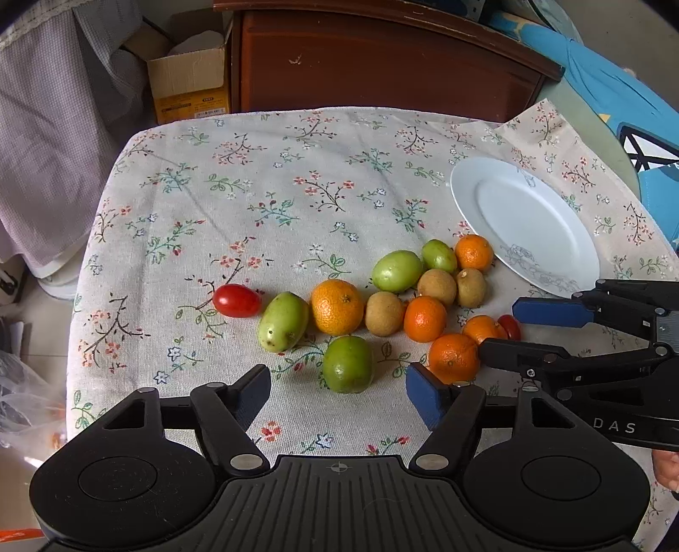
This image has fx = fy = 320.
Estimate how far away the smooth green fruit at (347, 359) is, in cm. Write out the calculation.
True size ≈ 3.2 cm
Edges: (347, 335), (347, 393)
Apparent size = 393 - 335 = 58 px
Depth = focal length · true size / apparent size = 320 · 3.2 / 58 = 17.7 cm
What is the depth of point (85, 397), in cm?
13.8
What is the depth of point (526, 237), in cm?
28.6
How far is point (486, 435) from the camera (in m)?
0.170
